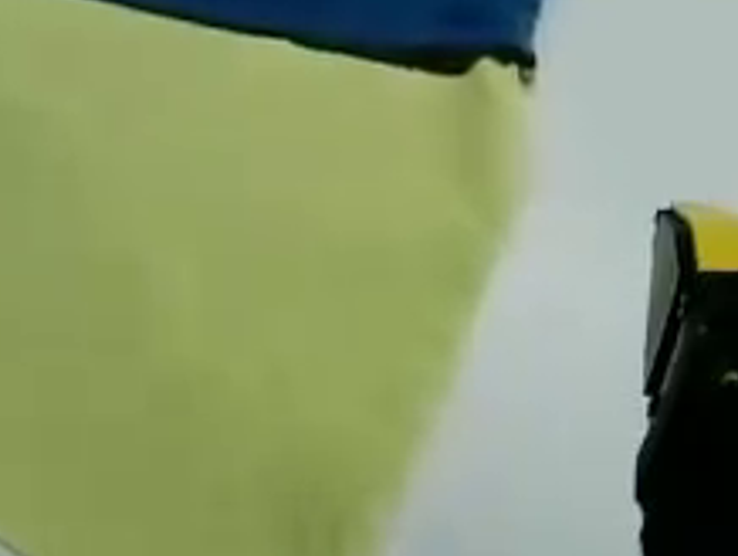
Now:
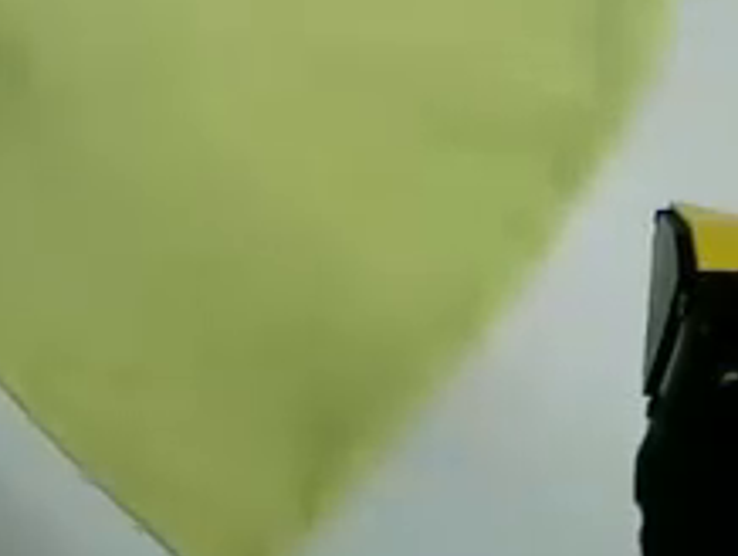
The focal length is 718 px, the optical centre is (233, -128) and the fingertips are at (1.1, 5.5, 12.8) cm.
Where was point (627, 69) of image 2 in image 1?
[501, 184]
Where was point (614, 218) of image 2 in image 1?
[523, 311]
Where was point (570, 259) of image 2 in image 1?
[483, 355]
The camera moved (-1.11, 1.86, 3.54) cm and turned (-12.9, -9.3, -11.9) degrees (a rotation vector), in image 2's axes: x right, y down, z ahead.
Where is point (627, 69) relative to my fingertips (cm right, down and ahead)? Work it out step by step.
Same point in image 1: (501, 184)
Lens distortion: too large to triangulate
Estimated depth ≈ 19.3 cm
Right of the camera ≈ 12.3 cm
Down from the camera ≈ 6.1 cm
Offset = (right, down, depth) - fingertips = (12.3, 6.1, 19.3) - (1.1, 5.5, 12.8) = (11.2, 0.6, 6.5) cm
If I closed now, would that point be between the fingertips? no
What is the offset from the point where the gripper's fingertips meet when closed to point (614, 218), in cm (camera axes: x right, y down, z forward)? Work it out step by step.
Same point in image 1: (523, 311)
Lens distortion: too large to triangulate
Estimated depth ≈ 16.3 cm
Right of the camera ≈ 10.6 cm
Down from the camera ≈ 9.6 cm
Offset = (right, down, depth) - fingertips = (10.6, 9.6, 16.3) - (1.1, 5.5, 12.8) = (9.5, 4.1, 3.5) cm
If I closed now, would that point be between the fingertips? no
